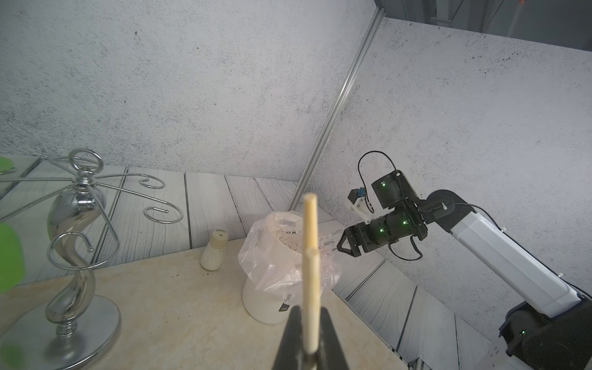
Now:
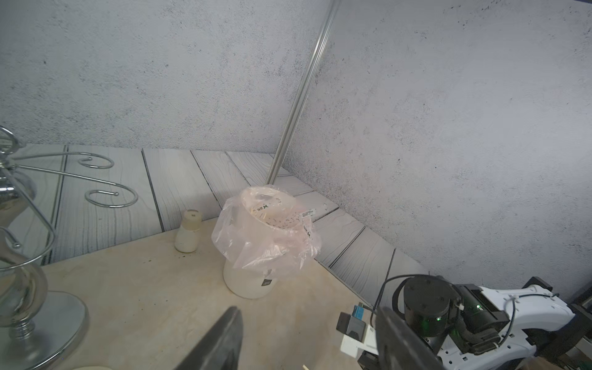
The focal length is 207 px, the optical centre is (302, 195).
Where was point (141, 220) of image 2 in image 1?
[174, 236]
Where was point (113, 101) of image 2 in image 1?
[169, 132]
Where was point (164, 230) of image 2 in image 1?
[192, 247]
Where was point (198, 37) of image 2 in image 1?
[242, 82]
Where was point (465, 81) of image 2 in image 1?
[488, 123]
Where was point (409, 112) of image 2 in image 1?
[431, 149]
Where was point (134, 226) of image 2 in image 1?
[167, 241]
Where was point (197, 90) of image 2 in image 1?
[236, 124]
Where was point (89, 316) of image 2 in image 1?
[122, 322]
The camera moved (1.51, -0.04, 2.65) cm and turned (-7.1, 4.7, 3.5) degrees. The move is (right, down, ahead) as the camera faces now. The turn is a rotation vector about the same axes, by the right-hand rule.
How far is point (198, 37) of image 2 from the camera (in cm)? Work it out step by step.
In image 1: (242, 82)
Lens distortion: small, but non-square pixels can throw off triangulation
Estimated depth ≈ 47.0 cm
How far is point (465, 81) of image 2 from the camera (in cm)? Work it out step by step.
In image 1: (488, 123)
Lens distortion: small, but non-square pixels can throw off triangulation
Estimated depth ≈ 58.2 cm
